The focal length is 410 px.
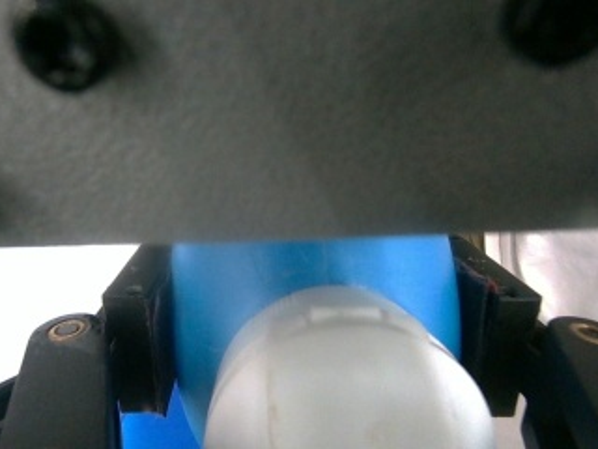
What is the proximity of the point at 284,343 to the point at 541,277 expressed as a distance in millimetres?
440

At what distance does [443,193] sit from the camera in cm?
4.7

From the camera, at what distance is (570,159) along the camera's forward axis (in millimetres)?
45

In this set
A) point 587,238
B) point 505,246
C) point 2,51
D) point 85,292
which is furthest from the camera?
point 505,246

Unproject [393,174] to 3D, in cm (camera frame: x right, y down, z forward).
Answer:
(1.0, -0.5, 4.5)

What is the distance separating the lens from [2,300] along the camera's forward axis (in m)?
0.329

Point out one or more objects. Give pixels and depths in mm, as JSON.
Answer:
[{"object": "white rounded cap", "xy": [346, 373], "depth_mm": 57}]

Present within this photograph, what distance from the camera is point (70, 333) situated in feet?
0.215

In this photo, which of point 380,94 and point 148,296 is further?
point 148,296

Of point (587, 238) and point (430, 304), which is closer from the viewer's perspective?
point (430, 304)

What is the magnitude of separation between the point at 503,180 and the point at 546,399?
0.154 ft

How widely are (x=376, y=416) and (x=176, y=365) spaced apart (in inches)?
1.63

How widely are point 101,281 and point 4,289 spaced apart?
85mm

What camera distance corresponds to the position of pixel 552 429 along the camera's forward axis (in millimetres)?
71

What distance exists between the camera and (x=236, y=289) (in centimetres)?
7.0

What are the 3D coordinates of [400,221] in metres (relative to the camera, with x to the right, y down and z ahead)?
(0.012, 0.000, 0.049)

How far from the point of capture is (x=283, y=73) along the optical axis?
0.127 feet

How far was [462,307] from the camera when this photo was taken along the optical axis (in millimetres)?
84
